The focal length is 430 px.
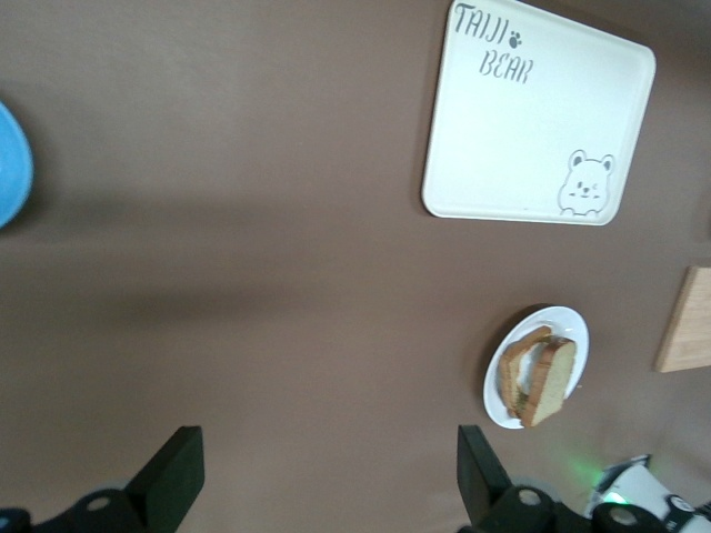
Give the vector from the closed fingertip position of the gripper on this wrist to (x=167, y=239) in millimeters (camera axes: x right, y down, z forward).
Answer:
(-184, -95, 269)

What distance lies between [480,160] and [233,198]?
0.321 meters

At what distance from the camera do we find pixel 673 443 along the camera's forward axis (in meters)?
1.093

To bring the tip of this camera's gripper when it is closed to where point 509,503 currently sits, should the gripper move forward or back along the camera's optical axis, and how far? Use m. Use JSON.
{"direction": "back", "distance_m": 0.063}

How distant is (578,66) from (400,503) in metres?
0.718

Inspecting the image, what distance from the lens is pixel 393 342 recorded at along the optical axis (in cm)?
59.7

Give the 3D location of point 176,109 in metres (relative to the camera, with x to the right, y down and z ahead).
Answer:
(-0.172, -0.153, 0.403)

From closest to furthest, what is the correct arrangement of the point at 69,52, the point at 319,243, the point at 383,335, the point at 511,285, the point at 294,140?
the point at 69,52, the point at 294,140, the point at 319,243, the point at 383,335, the point at 511,285

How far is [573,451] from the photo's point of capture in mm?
893

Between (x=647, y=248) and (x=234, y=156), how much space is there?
2.462 ft

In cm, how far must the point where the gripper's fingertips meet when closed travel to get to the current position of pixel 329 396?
42.8

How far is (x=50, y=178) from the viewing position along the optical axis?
0.376 metres

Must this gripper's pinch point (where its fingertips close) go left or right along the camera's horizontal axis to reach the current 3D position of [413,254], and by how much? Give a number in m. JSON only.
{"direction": "right", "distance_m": 0.082}

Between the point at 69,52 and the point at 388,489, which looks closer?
the point at 69,52

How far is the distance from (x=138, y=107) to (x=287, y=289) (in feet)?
0.779

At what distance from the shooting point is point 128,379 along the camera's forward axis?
0.458 metres

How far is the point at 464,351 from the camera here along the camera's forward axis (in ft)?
2.177

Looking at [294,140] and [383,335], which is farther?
[383,335]

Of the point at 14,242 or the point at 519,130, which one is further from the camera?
the point at 519,130

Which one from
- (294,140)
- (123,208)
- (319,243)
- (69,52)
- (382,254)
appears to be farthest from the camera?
(382,254)

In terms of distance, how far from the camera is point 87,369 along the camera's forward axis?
437 millimetres

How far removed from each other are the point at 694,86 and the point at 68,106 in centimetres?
89.2

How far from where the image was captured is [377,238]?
53.7cm

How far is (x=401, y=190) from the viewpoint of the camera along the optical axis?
0.532 metres

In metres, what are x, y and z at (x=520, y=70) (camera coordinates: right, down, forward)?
(0.208, -0.259, 0.551)

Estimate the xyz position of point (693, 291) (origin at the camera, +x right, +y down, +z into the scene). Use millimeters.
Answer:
(693, 42, 882)

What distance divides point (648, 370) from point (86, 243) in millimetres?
1056
